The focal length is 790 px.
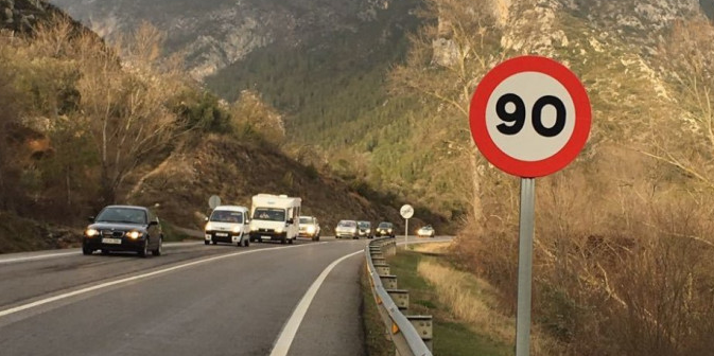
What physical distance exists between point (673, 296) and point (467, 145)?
19.6 meters

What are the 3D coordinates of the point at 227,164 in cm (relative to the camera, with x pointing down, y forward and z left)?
(-125, 7440, 1222)

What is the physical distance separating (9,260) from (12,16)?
5722 centimetres

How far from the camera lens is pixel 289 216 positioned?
45620mm

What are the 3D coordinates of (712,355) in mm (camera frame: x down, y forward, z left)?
(3548, 15669, -7097)

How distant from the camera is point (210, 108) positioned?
76477 mm

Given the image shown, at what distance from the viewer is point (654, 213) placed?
2020 cm

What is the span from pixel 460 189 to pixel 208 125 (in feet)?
145

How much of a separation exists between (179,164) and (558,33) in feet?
122

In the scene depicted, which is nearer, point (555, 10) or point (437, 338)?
point (437, 338)

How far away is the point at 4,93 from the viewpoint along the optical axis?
1246 inches

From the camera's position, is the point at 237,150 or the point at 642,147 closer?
the point at 642,147

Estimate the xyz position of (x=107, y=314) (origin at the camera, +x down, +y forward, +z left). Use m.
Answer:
(1.88, 10.90, 3.44)

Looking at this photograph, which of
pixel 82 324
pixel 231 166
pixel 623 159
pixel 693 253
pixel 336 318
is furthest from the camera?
pixel 231 166

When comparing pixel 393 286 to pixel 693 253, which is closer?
pixel 393 286

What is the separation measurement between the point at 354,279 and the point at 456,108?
60.4ft

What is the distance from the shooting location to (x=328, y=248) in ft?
131

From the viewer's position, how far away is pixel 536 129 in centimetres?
479

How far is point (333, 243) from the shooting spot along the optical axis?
4904cm

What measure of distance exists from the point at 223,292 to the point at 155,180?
49.4m

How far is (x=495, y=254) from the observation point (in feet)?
99.2

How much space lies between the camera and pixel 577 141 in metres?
4.74

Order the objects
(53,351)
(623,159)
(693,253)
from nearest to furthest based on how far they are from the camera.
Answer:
(53,351), (693,253), (623,159)
